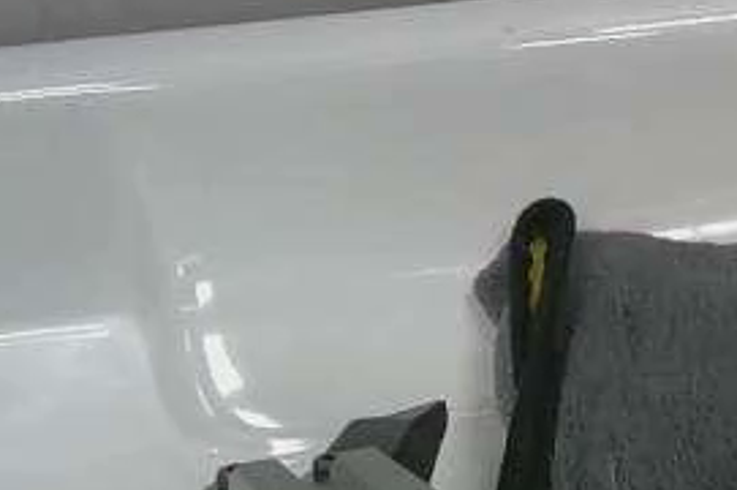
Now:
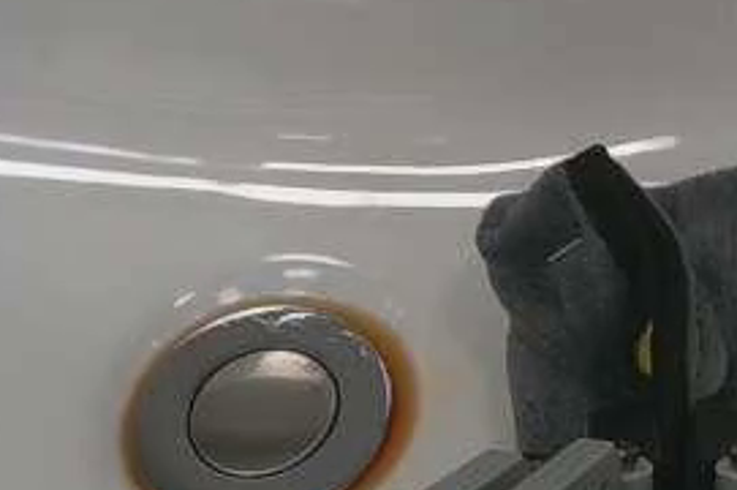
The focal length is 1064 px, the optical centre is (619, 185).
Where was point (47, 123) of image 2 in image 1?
out of view
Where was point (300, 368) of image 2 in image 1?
out of view
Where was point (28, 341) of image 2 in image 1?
out of view
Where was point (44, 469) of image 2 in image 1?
out of view
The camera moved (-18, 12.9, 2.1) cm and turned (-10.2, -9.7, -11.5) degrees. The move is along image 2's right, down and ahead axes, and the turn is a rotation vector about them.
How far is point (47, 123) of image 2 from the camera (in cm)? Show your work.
In image 1: out of view, so can't triangulate
Depth ~ 26.7 cm
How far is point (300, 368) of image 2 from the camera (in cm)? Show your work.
In image 1: out of view, so can't triangulate
Depth ~ 25.8 cm
